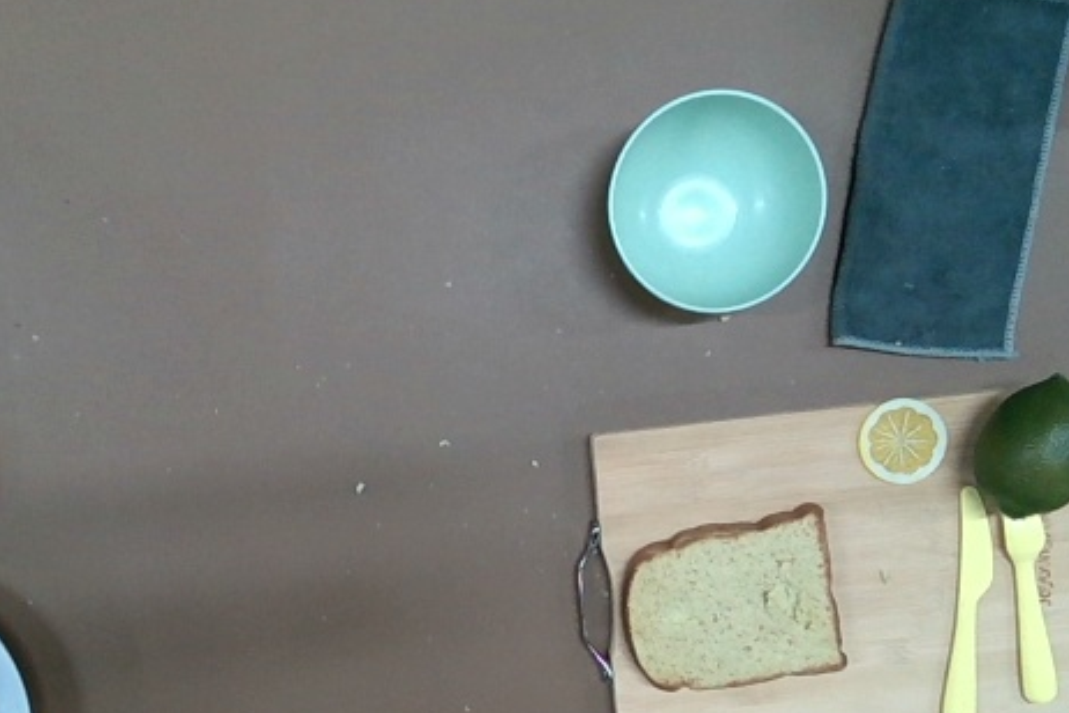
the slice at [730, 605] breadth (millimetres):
141
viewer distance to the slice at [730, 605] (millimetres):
616
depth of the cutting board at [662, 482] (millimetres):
607
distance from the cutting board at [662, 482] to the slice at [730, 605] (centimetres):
9.8
